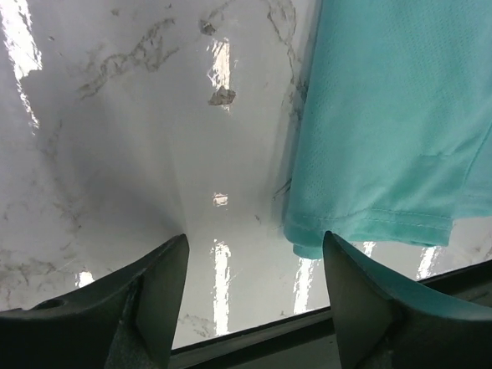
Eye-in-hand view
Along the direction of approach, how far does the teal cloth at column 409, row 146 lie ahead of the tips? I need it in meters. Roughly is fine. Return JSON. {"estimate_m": 0.05}
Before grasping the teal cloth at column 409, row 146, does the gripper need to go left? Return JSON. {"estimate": false}
